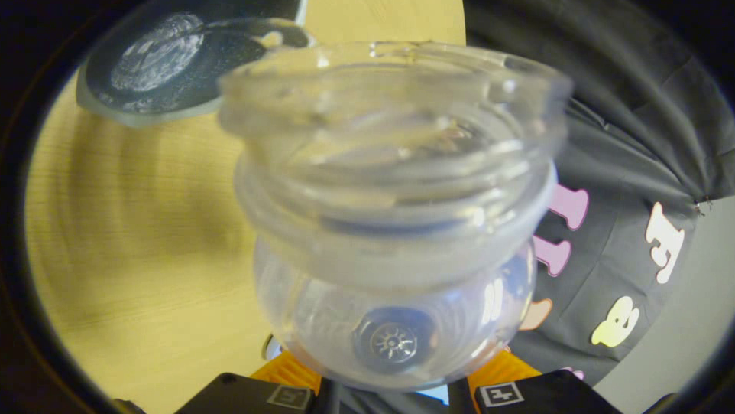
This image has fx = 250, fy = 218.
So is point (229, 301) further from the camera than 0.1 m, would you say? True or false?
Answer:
True.
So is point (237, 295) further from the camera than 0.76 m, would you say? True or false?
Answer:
False.
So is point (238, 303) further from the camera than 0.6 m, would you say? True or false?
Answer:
False.
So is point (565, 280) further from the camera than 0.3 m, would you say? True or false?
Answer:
True.
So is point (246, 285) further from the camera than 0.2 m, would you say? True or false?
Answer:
True.
